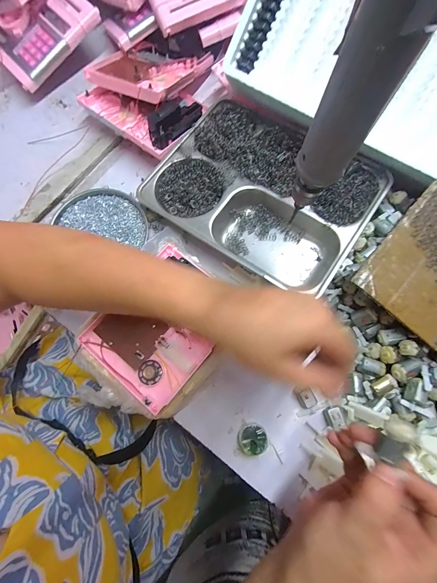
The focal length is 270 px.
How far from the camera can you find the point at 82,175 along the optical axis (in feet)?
1.382

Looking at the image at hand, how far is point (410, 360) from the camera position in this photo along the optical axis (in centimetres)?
30.4

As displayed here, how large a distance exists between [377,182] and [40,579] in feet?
1.603

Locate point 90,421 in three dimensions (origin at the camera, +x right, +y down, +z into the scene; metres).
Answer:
(-0.173, 0.177, 0.367)

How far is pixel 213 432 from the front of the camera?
0.331 meters

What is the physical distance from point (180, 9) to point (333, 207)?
1.225 feet

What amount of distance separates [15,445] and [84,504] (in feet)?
0.246

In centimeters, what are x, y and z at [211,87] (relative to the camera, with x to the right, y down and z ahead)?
(-1.2, -35.4, 46.8)

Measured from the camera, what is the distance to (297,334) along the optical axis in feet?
0.626

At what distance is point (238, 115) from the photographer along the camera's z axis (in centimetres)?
38.7

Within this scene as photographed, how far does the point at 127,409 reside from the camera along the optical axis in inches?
12.19

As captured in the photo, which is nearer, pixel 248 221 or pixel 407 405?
pixel 407 405

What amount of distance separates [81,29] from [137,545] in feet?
2.448

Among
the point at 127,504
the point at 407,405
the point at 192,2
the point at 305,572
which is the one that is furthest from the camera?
the point at 192,2

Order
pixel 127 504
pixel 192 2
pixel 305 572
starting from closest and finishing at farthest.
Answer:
pixel 305 572 → pixel 127 504 → pixel 192 2

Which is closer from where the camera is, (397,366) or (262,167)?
(397,366)

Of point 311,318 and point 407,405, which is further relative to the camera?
point 407,405

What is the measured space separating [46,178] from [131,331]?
0.286m

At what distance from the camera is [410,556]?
167 millimetres

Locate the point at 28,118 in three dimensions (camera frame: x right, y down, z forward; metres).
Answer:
(-0.316, -0.288, 0.449)

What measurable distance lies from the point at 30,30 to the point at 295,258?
53.8cm

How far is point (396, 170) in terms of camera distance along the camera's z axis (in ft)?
1.120

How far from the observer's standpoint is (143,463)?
1.188 ft
